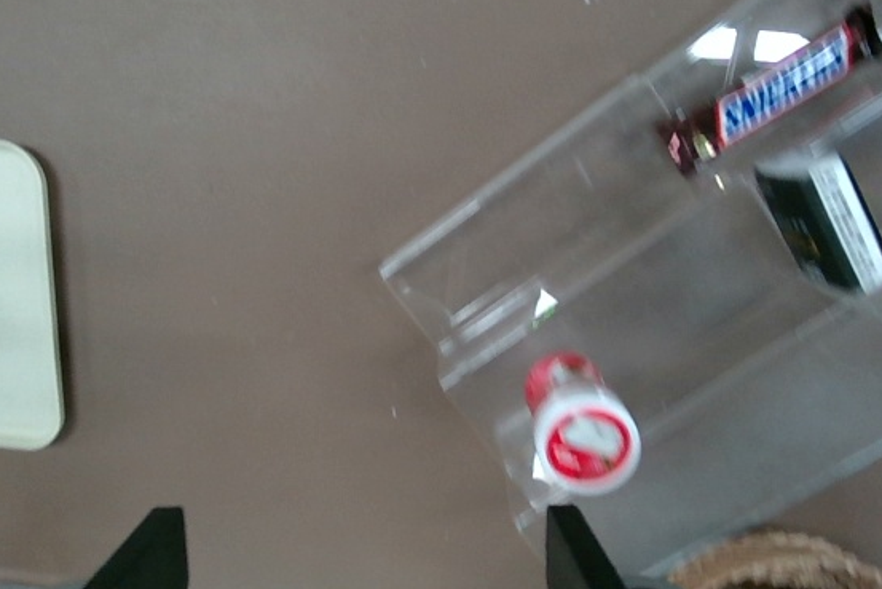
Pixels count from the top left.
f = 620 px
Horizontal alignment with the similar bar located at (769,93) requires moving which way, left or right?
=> Right.
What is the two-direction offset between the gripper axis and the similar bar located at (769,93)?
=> Right: 9.5 inches, up: 6.1 inches.
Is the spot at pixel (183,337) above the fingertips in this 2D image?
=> Yes.
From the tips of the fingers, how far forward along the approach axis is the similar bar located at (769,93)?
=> 10.2 inches.
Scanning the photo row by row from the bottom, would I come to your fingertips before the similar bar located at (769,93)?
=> Yes.
